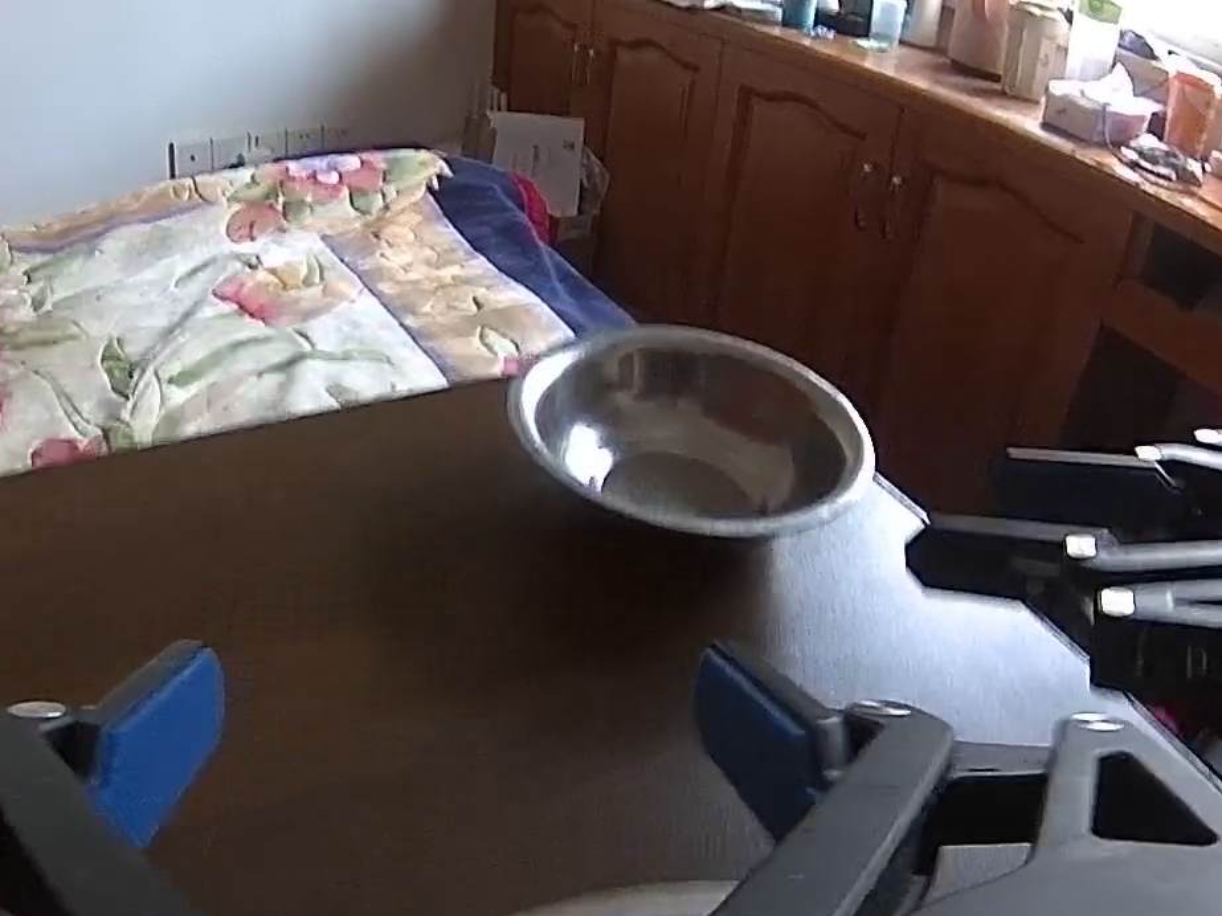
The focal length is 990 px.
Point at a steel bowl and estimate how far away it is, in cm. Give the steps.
Position in the image: (694, 428)
Edge pixels: (511, 382), (867, 479)
Size in pixels = sqrt((867 - 511)^2 + (479 - 382)^2) = 369 px
Actual size: about 13.4 cm
Distance from the camera = focal length * actual size / size in pixels = 990 * 13.4 / 369 = 36.0 cm
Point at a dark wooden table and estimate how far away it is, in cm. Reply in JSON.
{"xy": [57, 636], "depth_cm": 28.9}
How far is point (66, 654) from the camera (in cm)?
28.2
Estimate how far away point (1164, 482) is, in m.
0.22
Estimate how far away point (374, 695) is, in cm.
28.2
